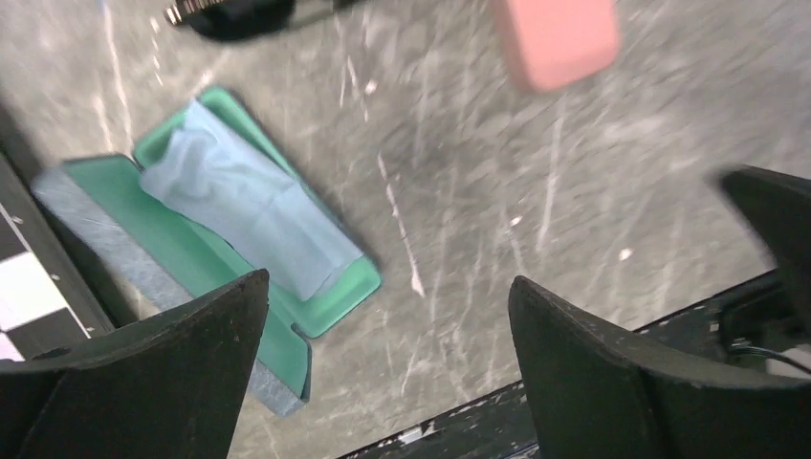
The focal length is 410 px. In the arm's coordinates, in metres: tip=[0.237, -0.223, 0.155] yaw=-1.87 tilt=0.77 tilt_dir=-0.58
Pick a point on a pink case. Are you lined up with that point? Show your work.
Pink case: pixel (558, 33)
Going straight down, the gripper lands at: (346, 229)
Error right in the picture ≈ 0.131 m
Error up in the picture ≈ 0.124 m
Picture right, in the arm's axes = (cos(yaw), sin(yaw)) = (cos(-1.87), sin(-1.87)) = (-0.295, -0.956)
Picture up, in the arm's axes = (-sin(yaw), cos(yaw)) = (0.956, -0.295)
Move = error right * picture right + error up * picture up = 0.131 * (-0.295, -0.956) + 0.124 * (0.956, -0.295) = (0.080, -0.162) m
New position = tip + move = (0.237, -0.223) + (0.080, -0.162) = (0.317, -0.385) m
Distance to move = sqrt(0.080^2 + (-0.162)^2) = 0.181 m
Lined up (within 0.02 m)? 0.181 >= 0.02, so no
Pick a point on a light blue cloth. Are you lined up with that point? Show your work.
Light blue cloth: pixel (215, 181)
Going straight down, the gripper lands at: (346, 229)
Error right in the picture ≈ -0.078 m
Error up in the picture ≈ 0.031 m
Picture right, in the arm's axes = (cos(yaw), sin(yaw)) = (cos(-1.87), sin(-1.87)) = (-0.295, -0.956)
Picture up, in the arm's axes = (-sin(yaw), cos(yaw)) = (0.956, -0.295)
Move = error right * picture right + error up * picture up = -0.078 * (-0.295, -0.956) + 0.031 * (0.956, -0.295) = (0.053, 0.065) m
New position = tip + move = (0.237, -0.223) + (0.053, 0.065) = (0.290, -0.158) m
Distance to move = sqrt(0.053^2 + 0.065^2) = 0.084 m
Lined up (within 0.02 m)? 0.084 >= 0.02, so no
